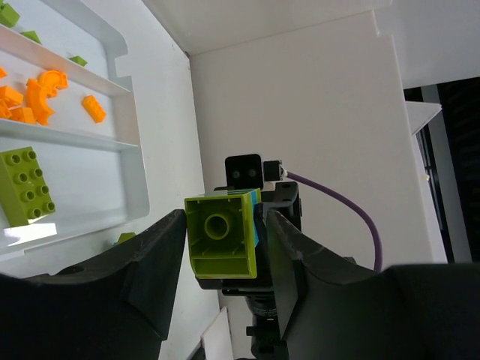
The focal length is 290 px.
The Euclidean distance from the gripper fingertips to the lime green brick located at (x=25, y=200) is 0.197 m.
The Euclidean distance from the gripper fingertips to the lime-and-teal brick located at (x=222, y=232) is 0.013 m.
